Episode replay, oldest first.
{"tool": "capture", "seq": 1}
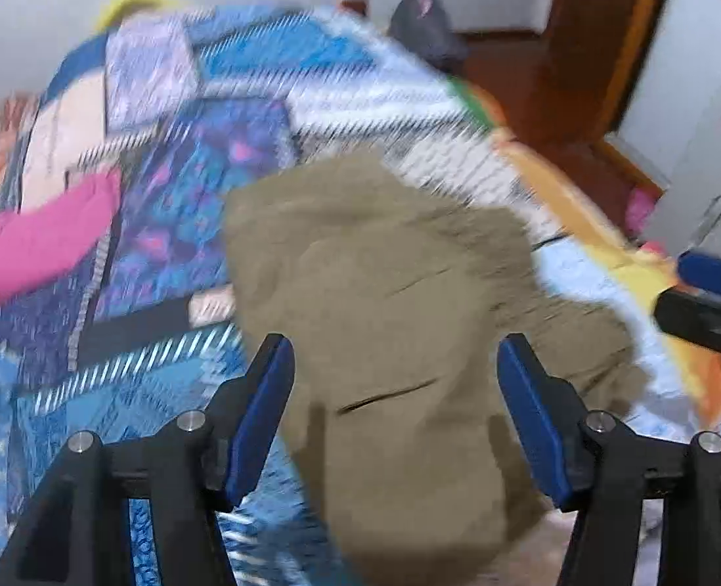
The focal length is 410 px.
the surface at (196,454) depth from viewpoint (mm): 71
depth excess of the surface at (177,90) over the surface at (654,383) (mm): 285
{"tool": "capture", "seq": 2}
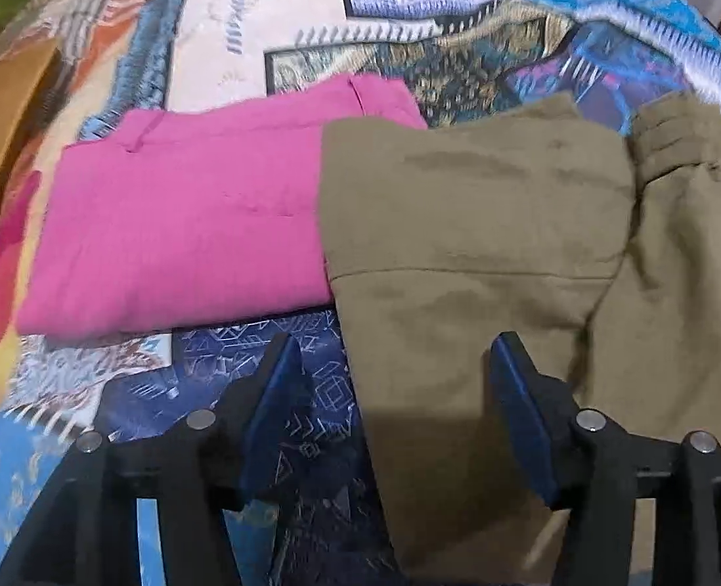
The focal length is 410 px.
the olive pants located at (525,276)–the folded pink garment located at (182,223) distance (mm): 160
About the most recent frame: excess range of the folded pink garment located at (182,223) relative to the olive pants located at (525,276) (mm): 50
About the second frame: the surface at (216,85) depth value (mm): 283
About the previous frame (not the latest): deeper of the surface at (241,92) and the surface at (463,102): surface at (463,102)
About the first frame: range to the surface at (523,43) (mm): 1825
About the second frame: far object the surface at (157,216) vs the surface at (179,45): surface at (179,45)
